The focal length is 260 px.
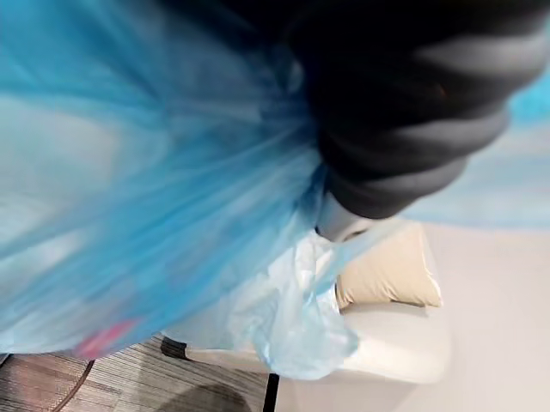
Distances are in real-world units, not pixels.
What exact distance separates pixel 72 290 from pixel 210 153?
8.9cm

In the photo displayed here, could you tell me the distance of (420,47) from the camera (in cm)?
3.8

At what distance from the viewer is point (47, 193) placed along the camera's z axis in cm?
8.3

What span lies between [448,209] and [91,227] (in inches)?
5.39

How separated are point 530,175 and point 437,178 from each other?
0.477 feet

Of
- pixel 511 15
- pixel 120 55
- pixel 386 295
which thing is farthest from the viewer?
pixel 386 295

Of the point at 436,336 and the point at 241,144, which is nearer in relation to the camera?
the point at 241,144

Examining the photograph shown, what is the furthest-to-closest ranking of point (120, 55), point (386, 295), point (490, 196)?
point (386, 295)
point (490, 196)
point (120, 55)

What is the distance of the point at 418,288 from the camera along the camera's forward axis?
85.1 centimetres

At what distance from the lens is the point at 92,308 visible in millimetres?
147

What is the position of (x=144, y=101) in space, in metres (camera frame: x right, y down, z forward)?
(-0.042, -0.034, 0.078)

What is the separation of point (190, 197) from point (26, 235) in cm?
5.5

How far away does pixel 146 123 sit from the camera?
0.265 feet

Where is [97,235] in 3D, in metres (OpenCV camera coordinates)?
(-0.065, 0.008, 0.091)

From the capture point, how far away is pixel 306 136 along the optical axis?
0.076 meters

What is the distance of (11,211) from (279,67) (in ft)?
0.314

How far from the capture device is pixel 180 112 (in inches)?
3.09

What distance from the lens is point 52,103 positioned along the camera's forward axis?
0.076 m

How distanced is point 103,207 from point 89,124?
0.087ft

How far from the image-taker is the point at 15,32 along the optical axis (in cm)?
7.0

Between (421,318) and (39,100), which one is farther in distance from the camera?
(421,318)

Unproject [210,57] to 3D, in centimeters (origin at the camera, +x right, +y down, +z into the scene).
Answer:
(-1.8, -3.9, 6.6)

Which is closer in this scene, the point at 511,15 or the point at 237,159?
the point at 511,15
